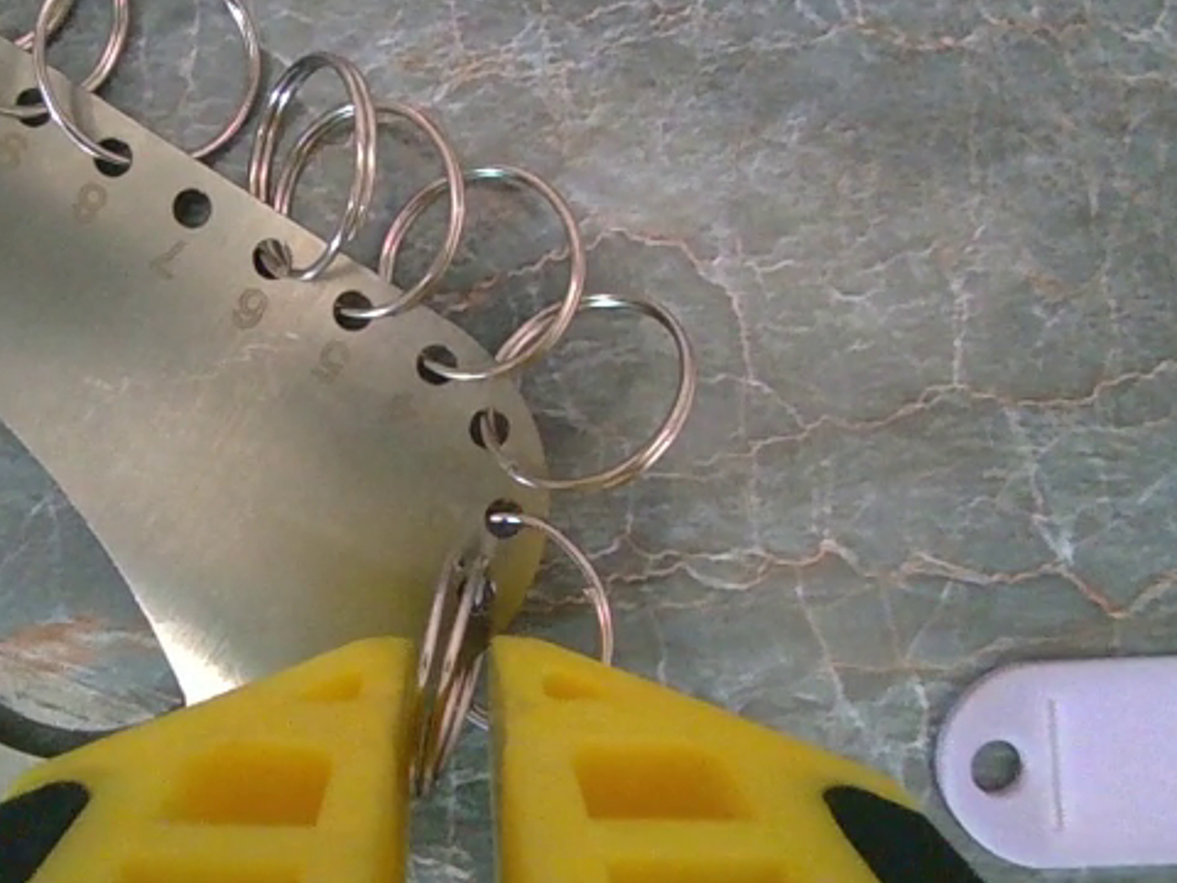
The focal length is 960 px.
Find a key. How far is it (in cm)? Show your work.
Pixel: (1094, 756)
Opposite edges: (1081, 661), (1081, 867)
Span in pixels = 867 − 661 = 206 px
Real span ≈ 2.2 cm
Depth = focal length × real span ÷ span in pixels = 960 × 2.2 ÷ 206 = 10.3 cm
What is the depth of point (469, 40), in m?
0.105
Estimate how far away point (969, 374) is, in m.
0.105
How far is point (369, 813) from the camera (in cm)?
6.1
